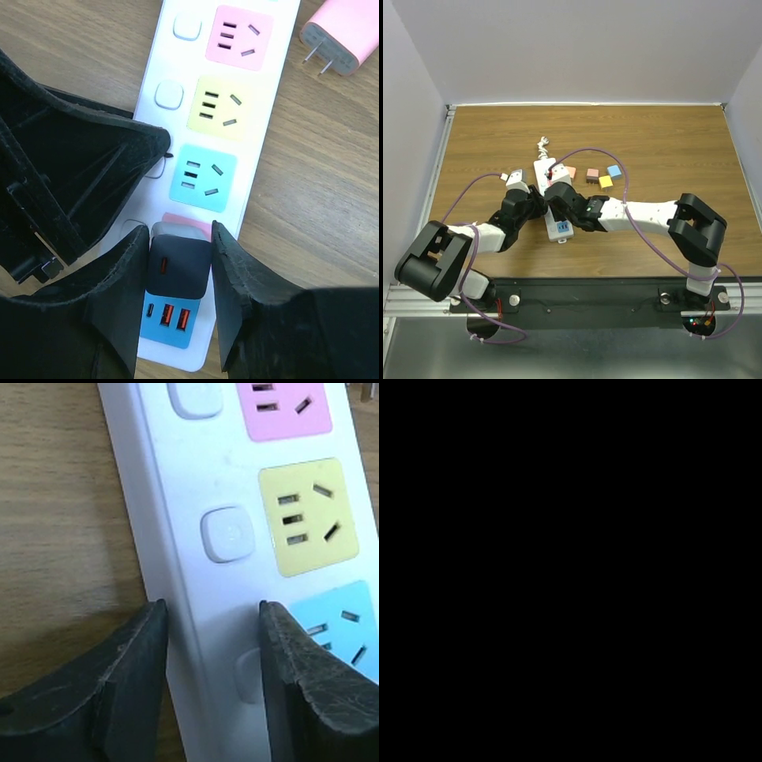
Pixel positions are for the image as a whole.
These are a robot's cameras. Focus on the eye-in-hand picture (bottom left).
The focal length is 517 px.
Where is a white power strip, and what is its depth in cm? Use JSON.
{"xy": [137, 390], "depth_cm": 14.0}
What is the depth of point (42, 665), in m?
0.148
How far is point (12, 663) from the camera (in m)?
0.144
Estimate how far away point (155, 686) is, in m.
0.140
